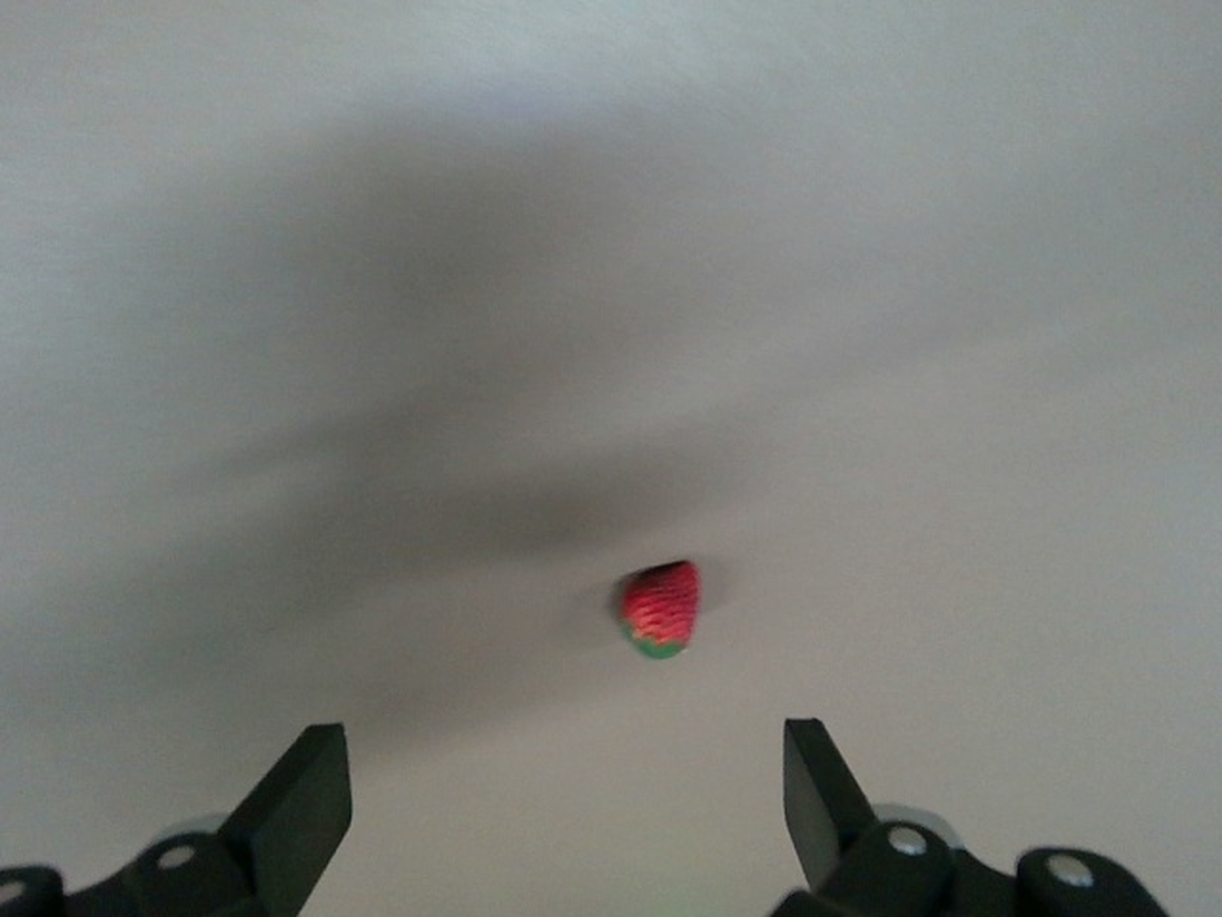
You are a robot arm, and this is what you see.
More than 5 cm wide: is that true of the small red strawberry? nope
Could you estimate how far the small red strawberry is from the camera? 29.1 cm
